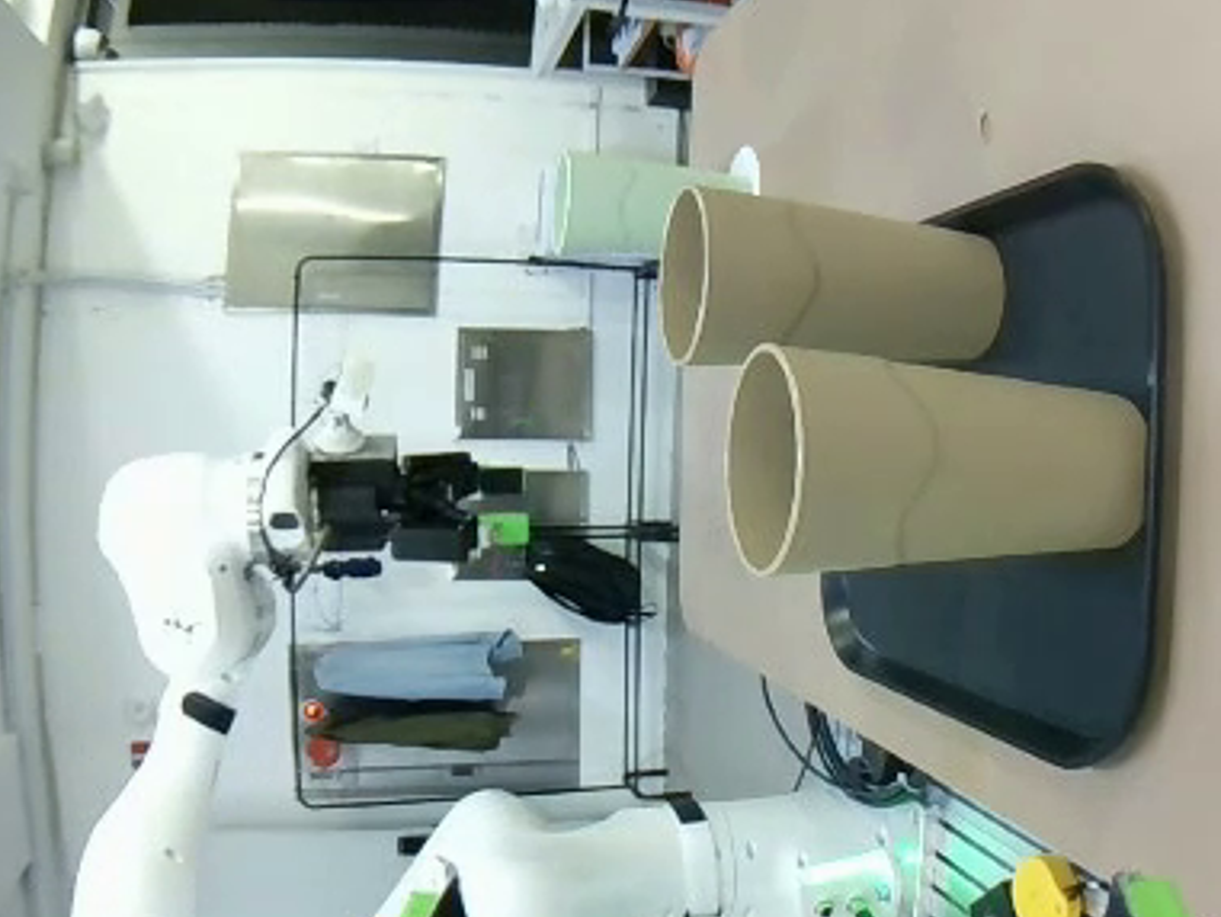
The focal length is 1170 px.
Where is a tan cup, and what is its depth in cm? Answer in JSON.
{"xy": [863, 460], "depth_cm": 39.7}
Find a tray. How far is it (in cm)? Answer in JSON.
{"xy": [1033, 649], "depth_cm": 54.3}
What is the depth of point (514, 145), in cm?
399.9
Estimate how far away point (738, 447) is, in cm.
46.8
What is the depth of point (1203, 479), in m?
0.426
